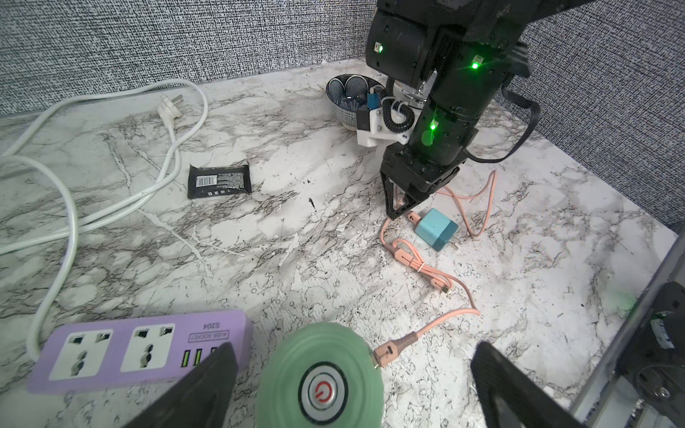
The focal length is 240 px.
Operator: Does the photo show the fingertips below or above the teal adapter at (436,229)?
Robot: below
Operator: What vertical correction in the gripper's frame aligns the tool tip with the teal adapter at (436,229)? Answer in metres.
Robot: down: 0.070 metres
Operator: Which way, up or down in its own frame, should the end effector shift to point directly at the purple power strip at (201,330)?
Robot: down
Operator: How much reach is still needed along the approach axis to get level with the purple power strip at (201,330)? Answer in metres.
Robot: ~0.086 metres
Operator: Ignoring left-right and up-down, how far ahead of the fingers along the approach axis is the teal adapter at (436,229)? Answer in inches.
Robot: ~8.5 inches
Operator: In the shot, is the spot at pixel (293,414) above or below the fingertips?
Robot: below
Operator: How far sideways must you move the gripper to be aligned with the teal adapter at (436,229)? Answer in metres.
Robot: right: 0.116 metres
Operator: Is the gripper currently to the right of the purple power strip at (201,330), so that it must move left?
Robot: yes
